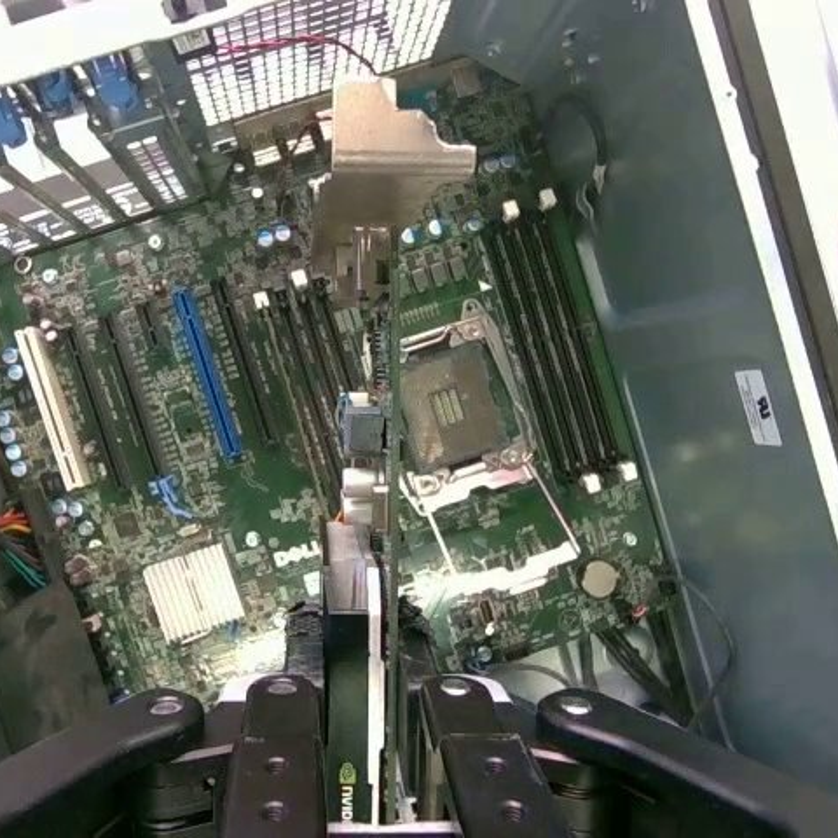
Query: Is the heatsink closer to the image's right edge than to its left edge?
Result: no
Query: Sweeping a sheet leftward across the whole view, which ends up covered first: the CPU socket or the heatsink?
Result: the CPU socket
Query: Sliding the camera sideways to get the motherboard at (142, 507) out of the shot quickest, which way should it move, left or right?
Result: right
